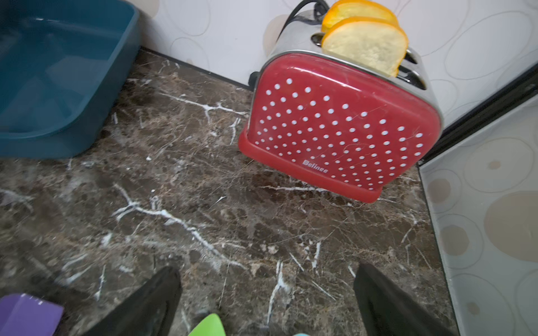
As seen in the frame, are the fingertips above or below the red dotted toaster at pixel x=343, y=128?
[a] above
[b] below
[b] below
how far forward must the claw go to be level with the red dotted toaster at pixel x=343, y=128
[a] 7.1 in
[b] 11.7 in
[a] 7.1 in
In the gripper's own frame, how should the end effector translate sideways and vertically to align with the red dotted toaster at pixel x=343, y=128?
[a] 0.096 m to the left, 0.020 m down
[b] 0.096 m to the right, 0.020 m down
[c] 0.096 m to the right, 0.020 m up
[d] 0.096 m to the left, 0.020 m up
[c] 0.096 m to the right, 0.020 m up
